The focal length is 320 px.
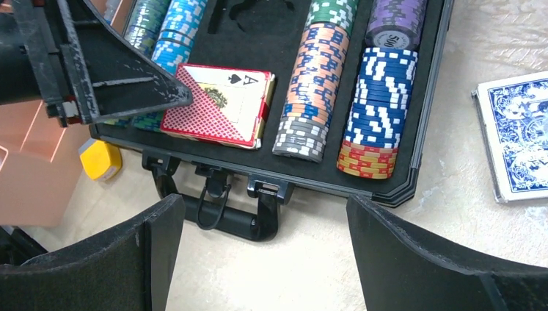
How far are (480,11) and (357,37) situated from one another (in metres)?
0.119

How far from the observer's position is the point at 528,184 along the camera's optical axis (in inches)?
8.61

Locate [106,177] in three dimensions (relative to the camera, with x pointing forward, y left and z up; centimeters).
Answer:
(37.5, 20.1, -2.6)

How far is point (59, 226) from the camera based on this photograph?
0.398 m

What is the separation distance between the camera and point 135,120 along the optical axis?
300 millimetres

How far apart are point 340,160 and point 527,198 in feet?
0.425

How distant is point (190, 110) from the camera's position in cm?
28.4

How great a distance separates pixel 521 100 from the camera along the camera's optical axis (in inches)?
9.19

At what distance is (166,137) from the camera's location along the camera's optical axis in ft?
0.987

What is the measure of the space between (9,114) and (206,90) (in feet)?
0.885

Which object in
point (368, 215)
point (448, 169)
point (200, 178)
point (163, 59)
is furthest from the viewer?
point (200, 178)

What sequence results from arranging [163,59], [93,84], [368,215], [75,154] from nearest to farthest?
[368,215]
[93,84]
[163,59]
[75,154]

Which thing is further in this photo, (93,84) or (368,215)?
(93,84)

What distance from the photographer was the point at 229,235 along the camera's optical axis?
0.309 meters

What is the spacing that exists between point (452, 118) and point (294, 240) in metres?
0.169

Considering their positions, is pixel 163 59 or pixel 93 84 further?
pixel 163 59

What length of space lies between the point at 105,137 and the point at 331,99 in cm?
23.8

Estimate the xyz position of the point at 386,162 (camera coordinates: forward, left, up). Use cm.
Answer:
(21.7, -7.6, -0.5)

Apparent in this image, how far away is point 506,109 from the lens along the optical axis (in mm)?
235

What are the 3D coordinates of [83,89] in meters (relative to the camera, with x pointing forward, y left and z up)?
(0.199, 0.121, 0.042)

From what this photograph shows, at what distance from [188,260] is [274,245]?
0.095 metres

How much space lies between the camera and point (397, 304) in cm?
9.2
